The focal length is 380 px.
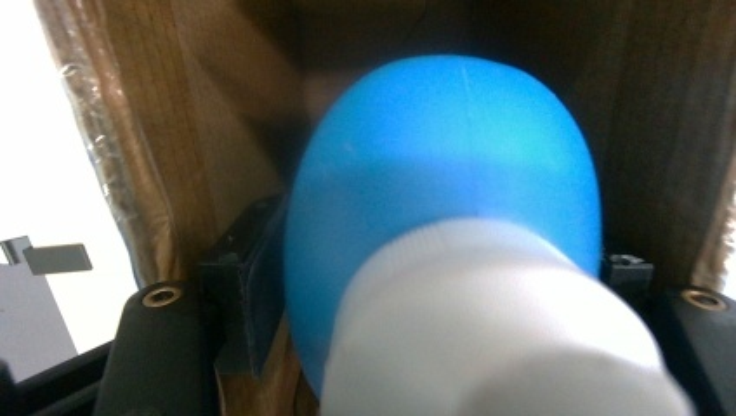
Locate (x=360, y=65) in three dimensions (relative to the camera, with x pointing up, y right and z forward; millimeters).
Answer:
(79, -5, 206)

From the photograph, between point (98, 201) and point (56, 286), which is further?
point (56, 286)

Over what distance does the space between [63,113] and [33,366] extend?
21.8 cm

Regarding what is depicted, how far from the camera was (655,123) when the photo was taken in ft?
0.23

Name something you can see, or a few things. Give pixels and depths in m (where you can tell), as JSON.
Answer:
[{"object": "brown cardboard walls", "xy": [164, 156], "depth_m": 0.066}, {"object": "white cap", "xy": [452, 234]}]

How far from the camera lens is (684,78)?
6.3 cm

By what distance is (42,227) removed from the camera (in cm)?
25.5

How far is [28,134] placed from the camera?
0.23 metres

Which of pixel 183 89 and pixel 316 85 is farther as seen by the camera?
pixel 316 85

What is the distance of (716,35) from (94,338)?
1.209ft

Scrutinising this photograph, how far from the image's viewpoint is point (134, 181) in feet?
0.19

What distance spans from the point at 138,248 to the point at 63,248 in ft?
0.86

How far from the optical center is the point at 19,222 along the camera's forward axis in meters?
0.26

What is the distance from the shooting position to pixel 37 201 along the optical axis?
0.815 feet

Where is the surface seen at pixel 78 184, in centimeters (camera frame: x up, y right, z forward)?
(1.6, -18.8, 24.2)

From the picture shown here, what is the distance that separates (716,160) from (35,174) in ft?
1.07

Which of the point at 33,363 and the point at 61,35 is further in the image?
the point at 33,363

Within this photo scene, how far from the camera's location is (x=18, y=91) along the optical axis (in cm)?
22.3
